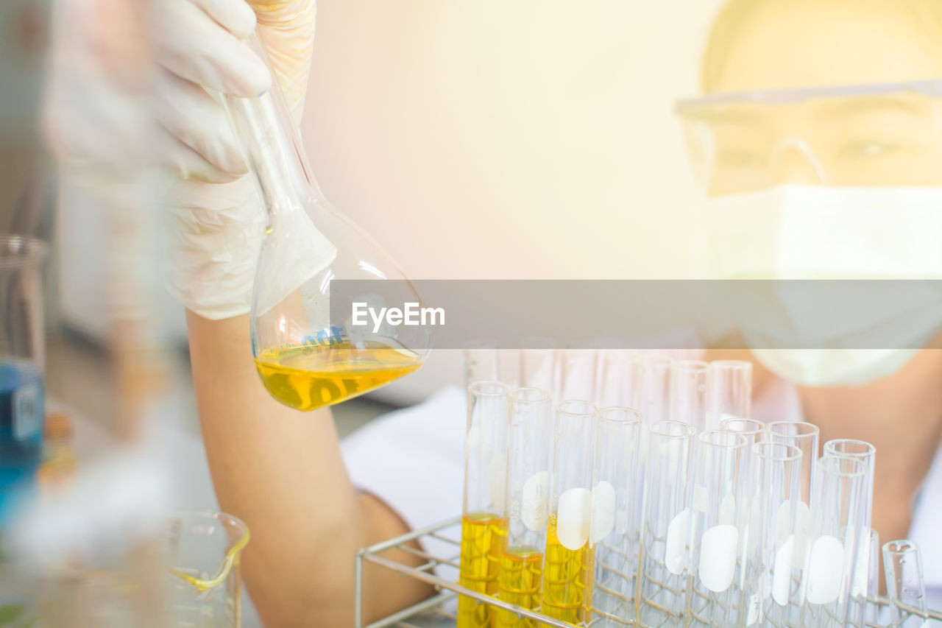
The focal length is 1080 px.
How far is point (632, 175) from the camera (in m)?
0.629
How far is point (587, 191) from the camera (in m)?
0.648
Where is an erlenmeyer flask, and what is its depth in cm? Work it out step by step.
Pixel: (319, 276)
Edges: (251, 41), (358, 392)
Size in the image = √((358 − 251)² + (392 − 41)²) = 367 px
Real size ≈ 13.5 cm
Distance = focal length × real size ÷ size in the image = 1080 × 13.5 ÷ 367 = 39.7 cm
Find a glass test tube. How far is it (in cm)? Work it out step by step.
Pixel: (483, 498)
Edges: (475, 626), (490, 383)
Size in the image = √((490 − 475)² + (626 − 383)²) = 243 px
Real size ≈ 10.2 cm
Distance = focal length × real size ÷ size in the image = 1080 × 10.2 ÷ 243 = 45.3 cm
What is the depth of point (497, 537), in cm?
45.0
